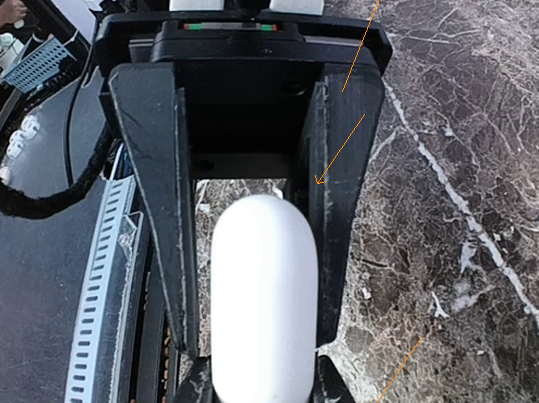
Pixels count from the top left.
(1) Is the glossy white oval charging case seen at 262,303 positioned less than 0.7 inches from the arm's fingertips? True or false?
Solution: False.
